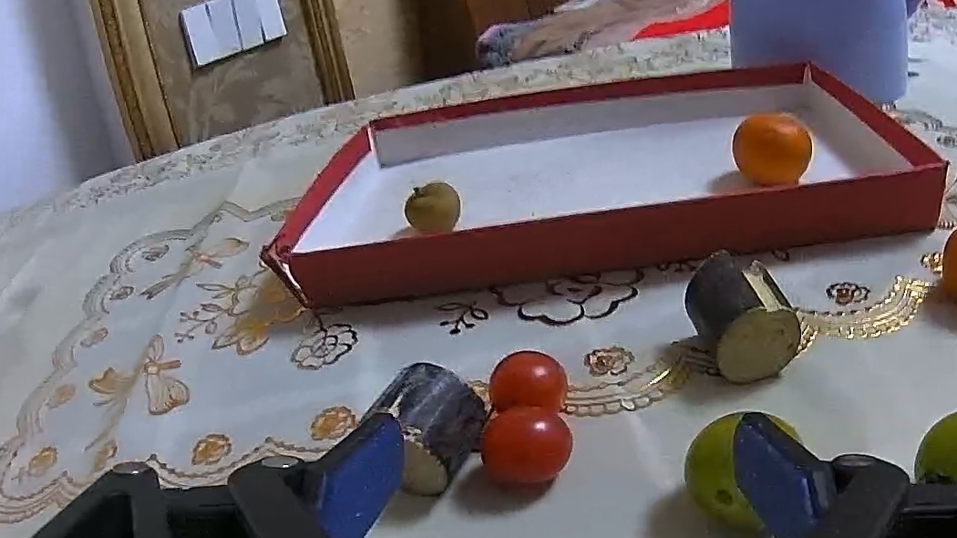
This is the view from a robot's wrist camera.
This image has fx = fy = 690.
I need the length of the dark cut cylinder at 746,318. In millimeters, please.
49 mm
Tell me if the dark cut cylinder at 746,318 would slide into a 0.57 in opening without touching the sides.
no
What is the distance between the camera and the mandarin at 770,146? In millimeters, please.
348 mm
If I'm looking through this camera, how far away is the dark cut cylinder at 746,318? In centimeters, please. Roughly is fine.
22 cm
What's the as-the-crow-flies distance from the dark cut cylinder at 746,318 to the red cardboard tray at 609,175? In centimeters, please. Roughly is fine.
20 cm
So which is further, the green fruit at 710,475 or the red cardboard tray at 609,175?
the red cardboard tray
